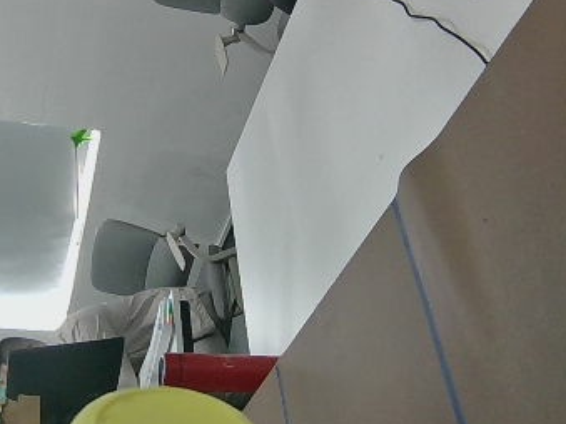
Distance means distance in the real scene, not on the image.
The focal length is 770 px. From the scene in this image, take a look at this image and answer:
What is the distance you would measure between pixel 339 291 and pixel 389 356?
0.472 ft

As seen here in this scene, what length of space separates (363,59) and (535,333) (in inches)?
25.70

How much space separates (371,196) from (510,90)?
0.469m

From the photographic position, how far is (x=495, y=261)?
671 millimetres

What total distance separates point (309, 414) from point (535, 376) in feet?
1.485

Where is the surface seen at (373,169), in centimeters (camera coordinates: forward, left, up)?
(112.8, -12.8, 6.2)

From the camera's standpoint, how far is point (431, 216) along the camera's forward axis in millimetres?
767

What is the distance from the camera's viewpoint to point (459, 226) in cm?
72.0

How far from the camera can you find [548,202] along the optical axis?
61.3cm

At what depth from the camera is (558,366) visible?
0.593 metres

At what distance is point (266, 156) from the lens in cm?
157.0

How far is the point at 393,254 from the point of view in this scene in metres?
0.835

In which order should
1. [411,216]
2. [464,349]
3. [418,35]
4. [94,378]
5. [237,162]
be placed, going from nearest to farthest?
[464,349], [411,216], [418,35], [237,162], [94,378]

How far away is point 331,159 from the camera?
4.146 feet

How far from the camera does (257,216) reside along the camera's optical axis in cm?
160.0

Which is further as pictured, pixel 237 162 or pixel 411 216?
pixel 237 162

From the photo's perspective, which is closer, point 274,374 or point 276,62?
point 274,374

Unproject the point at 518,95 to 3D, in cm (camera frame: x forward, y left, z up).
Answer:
(65.5, -19.2, 9.6)

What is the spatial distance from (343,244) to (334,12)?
15.53 inches

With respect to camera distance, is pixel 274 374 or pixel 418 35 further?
pixel 274 374

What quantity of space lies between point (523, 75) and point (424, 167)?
15.8 cm

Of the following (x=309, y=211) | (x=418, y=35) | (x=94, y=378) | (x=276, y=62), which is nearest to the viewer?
(x=418, y=35)

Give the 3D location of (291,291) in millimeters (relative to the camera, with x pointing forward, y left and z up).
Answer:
(1388, -14, -141)
